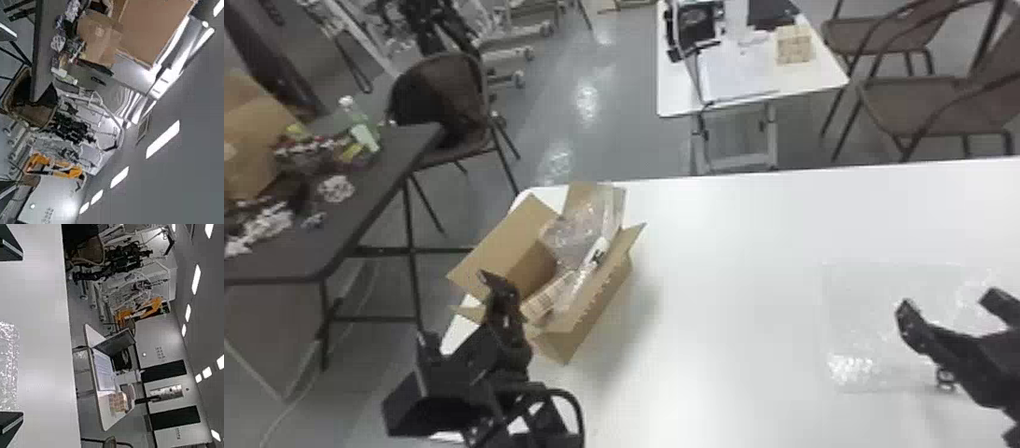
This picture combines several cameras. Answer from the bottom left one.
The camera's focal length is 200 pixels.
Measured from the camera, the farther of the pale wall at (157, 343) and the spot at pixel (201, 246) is the pale wall at (157, 343).
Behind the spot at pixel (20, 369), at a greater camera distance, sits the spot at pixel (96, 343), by 3.0 feet.
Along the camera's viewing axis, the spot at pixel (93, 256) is 7.5 feet out.
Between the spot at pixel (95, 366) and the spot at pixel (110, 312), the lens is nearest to the spot at pixel (95, 366).
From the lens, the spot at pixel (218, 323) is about 15.5 feet away.
